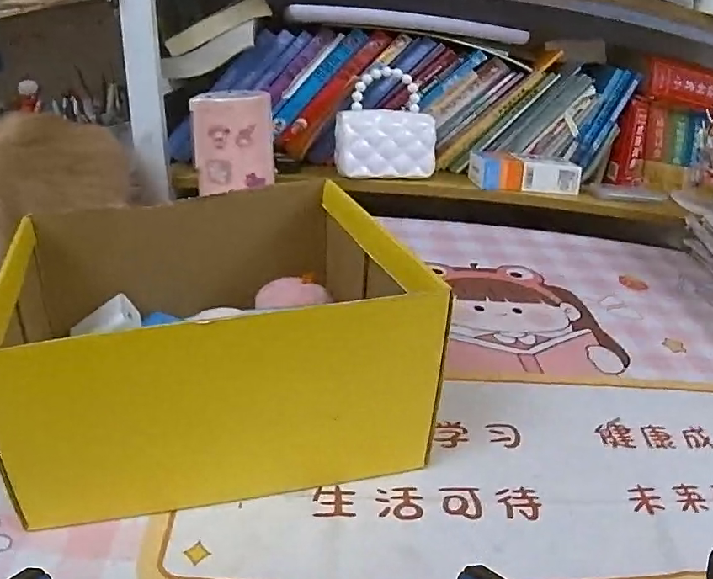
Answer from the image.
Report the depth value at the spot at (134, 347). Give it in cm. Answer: I'd say 26.7 cm.
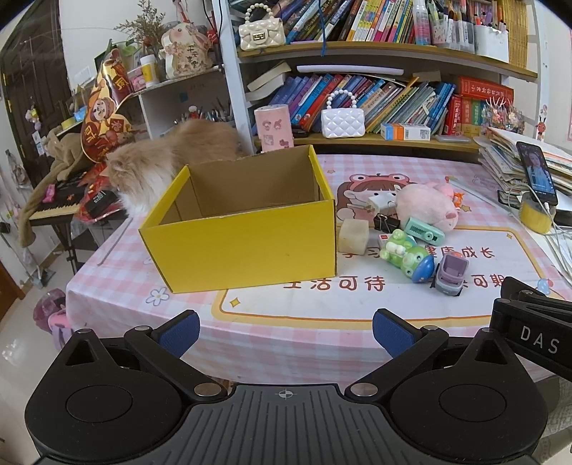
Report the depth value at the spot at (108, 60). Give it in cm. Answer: I'd say 67.1 cm.
